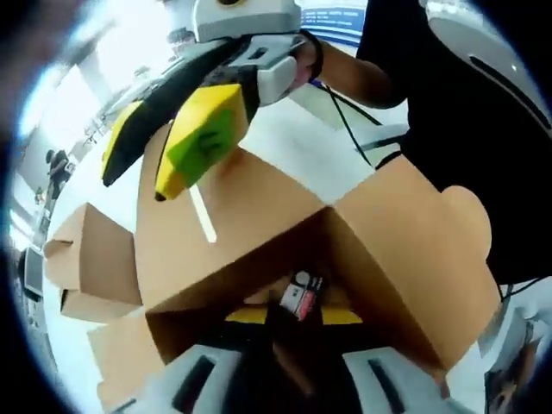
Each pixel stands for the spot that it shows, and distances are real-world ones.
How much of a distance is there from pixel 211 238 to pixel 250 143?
0.602ft

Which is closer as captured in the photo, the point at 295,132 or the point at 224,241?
the point at 224,241

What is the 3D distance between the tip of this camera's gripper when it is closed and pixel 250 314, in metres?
0.035

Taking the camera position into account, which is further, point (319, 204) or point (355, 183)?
point (355, 183)

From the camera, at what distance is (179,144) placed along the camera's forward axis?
48 mm

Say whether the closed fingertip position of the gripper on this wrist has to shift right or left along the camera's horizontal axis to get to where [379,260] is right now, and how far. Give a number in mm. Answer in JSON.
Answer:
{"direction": "right", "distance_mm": 34}

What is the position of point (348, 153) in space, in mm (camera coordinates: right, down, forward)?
(69, -80, 195)

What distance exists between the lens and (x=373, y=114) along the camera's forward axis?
1.200m

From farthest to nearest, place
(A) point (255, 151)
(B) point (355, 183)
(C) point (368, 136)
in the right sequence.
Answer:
(C) point (368, 136) > (A) point (255, 151) > (B) point (355, 183)

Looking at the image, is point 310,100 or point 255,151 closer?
point 255,151

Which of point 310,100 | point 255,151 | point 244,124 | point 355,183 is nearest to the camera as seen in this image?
point 244,124

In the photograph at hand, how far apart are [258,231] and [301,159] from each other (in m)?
0.148

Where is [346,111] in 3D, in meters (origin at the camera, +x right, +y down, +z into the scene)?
(0.500, -0.971, 1.334)

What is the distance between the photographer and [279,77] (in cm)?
7.0

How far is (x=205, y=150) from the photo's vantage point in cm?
5.9

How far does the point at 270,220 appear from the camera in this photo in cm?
6.8

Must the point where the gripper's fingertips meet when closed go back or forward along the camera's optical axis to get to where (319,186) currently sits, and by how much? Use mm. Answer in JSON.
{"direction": "forward", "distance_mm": 52}

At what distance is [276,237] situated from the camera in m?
0.067

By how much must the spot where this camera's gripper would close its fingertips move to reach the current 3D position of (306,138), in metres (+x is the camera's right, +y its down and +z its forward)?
(0.024, -0.155, 0.086)

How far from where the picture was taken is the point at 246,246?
0.064 m

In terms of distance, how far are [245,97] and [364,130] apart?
0.343 metres

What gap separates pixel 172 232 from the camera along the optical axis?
0.218 feet

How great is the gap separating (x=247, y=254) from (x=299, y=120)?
0.231 m

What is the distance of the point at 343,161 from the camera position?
19.0 cm

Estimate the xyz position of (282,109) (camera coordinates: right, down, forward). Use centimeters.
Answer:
(-1.1, -17.7, 24.8)

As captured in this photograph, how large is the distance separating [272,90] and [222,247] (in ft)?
0.251
